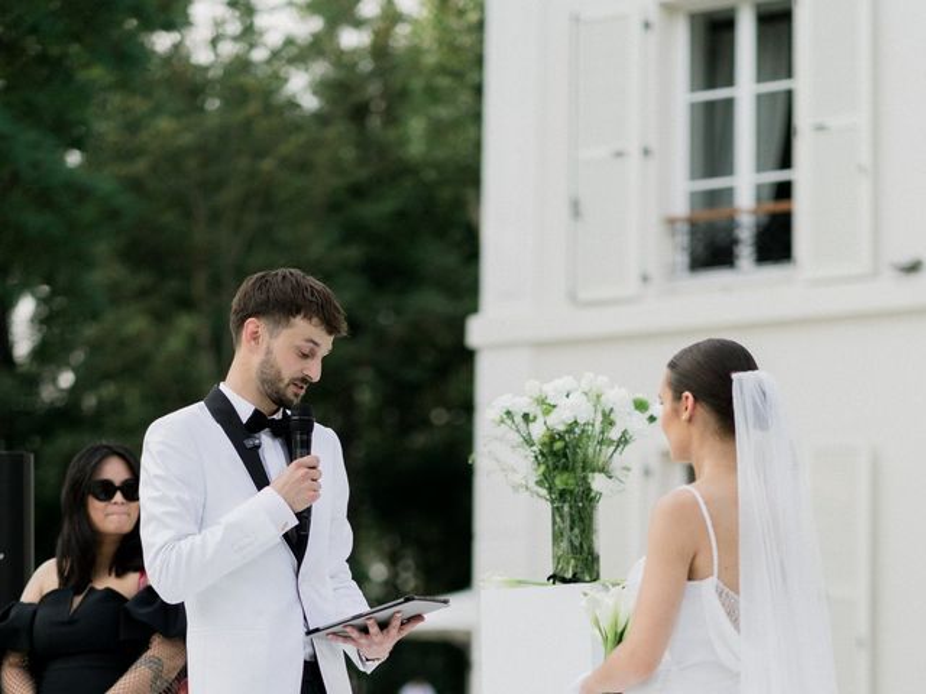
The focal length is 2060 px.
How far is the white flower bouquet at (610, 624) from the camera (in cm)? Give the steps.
Endpoints: (594, 583), (615, 648)
Physical size ≈ 16.3 cm
Size in pixels = √((615 - 594)² + (648 - 583)²) = 68 px
Distance = focal length × physical size / size in pixels = 2060 × 16.3 / 68 = 493.8 cm
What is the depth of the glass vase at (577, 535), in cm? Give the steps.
Endpoints: (570, 500), (574, 583)
Physical size ≈ 22.2 cm
Size in pixels = √((574 - 570)² + (583 - 500)²) = 83 px
Distance = focal length × physical size / size in pixels = 2060 × 22.2 / 83 = 551.0 cm
